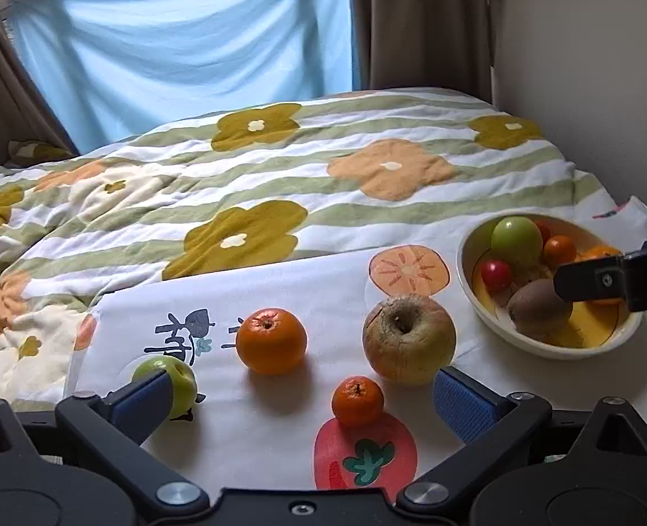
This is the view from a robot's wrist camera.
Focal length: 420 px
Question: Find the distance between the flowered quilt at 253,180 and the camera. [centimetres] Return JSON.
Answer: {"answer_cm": 97.0}

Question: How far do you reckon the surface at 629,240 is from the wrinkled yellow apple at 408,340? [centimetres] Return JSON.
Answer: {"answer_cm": 36.9}

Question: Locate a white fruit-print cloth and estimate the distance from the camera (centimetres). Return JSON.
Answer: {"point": [253, 427], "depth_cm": 30.9}

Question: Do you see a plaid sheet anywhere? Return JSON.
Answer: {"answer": false}

